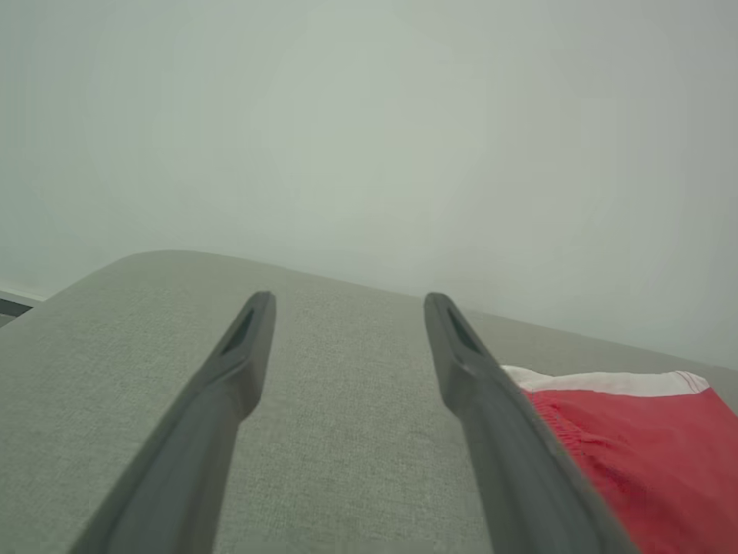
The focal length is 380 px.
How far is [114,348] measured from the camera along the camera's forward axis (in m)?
0.290

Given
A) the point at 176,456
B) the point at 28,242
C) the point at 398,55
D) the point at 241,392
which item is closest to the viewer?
the point at 176,456

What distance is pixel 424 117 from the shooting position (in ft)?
1.983

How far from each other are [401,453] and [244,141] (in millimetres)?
552

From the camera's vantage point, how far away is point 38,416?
0.726 ft

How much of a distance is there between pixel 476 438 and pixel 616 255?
0.728 metres

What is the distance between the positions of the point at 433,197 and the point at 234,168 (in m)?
0.344

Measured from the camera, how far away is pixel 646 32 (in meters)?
0.559

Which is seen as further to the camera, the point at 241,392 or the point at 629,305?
the point at 629,305

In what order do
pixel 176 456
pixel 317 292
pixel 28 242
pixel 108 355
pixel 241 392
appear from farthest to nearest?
pixel 28 242 > pixel 317 292 > pixel 108 355 > pixel 241 392 > pixel 176 456

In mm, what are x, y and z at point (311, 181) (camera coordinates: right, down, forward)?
(-97, -164, 639)

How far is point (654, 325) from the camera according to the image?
0.718 meters

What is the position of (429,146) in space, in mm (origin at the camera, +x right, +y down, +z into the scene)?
(98, -211, 619)

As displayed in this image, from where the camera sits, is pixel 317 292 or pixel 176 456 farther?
pixel 317 292

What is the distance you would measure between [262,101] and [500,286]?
1.707 ft

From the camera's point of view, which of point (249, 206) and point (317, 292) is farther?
point (249, 206)

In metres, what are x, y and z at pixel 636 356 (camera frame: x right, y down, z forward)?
(0.348, 0.104, 0.498)

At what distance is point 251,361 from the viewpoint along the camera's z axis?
0.083m

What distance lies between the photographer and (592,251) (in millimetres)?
673

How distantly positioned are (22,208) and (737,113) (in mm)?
1241

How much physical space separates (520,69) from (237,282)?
1.699ft

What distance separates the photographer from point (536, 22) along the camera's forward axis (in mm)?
559

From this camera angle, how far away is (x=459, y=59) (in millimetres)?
577
